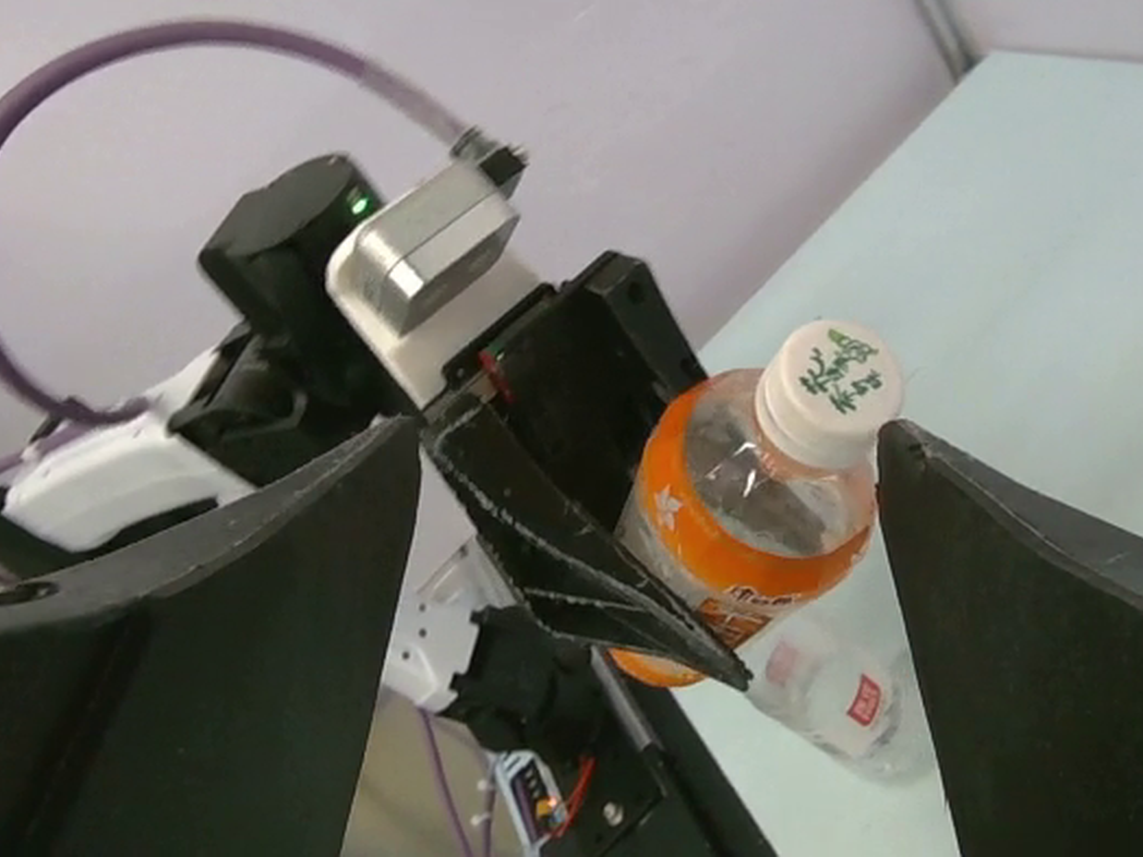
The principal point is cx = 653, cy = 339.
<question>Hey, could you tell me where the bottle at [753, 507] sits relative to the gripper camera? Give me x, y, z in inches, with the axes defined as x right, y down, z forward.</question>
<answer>(1.0, 1.7, 8.6)</answer>
